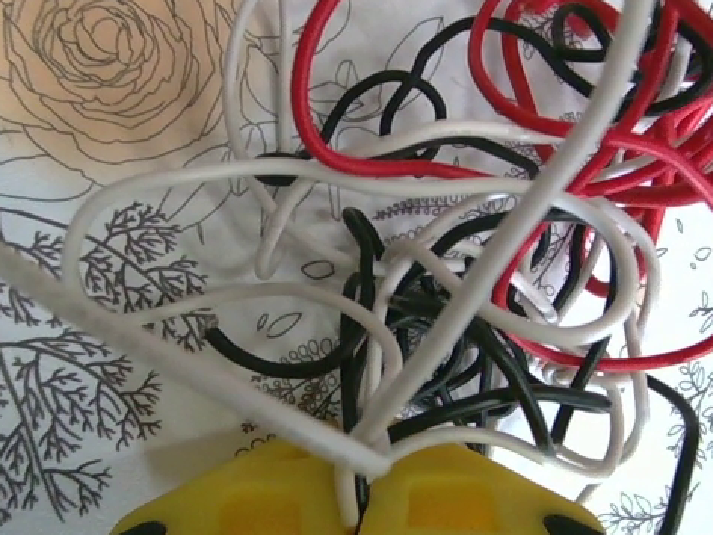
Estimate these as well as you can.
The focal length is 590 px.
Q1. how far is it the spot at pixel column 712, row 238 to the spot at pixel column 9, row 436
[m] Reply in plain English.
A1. The distance from the spot at pixel column 712, row 238 to the spot at pixel column 9, row 436 is 0.140 meters.

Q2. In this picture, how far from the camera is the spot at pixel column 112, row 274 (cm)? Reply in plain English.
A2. The spot at pixel column 112, row 274 is at a depth of 8.2 centimeters.

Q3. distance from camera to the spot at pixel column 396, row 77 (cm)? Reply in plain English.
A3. The spot at pixel column 396, row 77 lies at roughly 9.7 centimeters from the camera.

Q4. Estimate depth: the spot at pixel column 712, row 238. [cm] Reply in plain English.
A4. In this image, the depth of the spot at pixel column 712, row 238 is roughly 13.3 centimeters.

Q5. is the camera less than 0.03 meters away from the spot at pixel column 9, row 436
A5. no

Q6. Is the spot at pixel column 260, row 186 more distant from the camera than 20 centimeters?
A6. no

